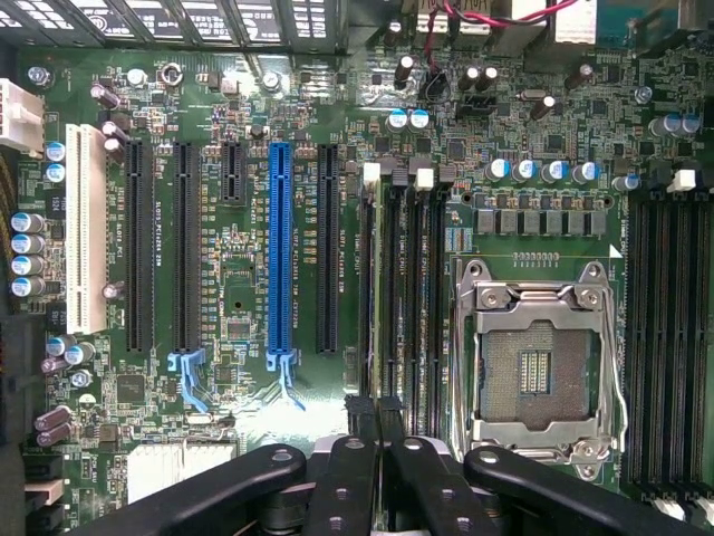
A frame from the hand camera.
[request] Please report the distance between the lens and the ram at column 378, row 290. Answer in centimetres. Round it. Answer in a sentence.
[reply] The distance between the lens and the ram at column 378, row 290 is 19 centimetres.
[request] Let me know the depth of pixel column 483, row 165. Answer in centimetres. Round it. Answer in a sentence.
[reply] Pixel column 483, row 165 is at a depth of 20 centimetres.
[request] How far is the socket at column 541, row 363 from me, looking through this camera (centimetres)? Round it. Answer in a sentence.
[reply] The socket at column 541, row 363 lies at roughly 20 centimetres from the camera.
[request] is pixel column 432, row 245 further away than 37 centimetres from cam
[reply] no
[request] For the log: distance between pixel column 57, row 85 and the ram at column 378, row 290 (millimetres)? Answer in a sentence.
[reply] The actual distance between pixel column 57, row 85 and the ram at column 378, row 290 is close to 168 millimetres.
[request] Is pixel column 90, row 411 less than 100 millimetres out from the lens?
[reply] no
